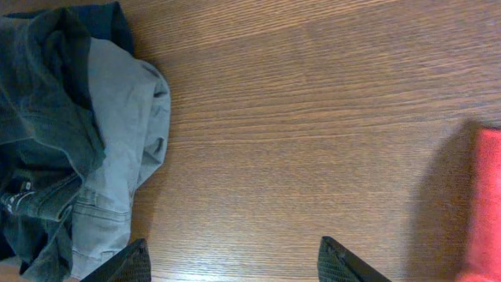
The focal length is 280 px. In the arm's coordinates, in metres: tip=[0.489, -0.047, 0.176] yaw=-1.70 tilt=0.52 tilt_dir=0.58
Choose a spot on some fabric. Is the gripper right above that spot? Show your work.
Fabric: pixel (34, 154)
Where the gripper would land: (302, 177)
Error right in the picture ~ -0.220 m
Error up in the picture ~ 0.021 m
Picture right, in the arm's axes = (cos(yaw), sin(yaw)) = (cos(-1.70), sin(-1.70)) = (-0.129, -0.992)
Picture up, in the arm's axes = (-sin(yaw), cos(yaw)) = (0.992, -0.129)
Move = error right * picture right + error up * picture up = -0.220 * (-0.129, -0.992) + 0.021 * (0.992, -0.129) = (0.049, 0.216) m
New position = tip + move = (0.489, -0.047) + (0.049, 0.216) = (0.538, 0.169) m
Length of the move = sqrt(0.049**2 + 0.216**2) = 0.221 m
Lined up (within 0.02 m)? 0.221 >= 0.02, so no
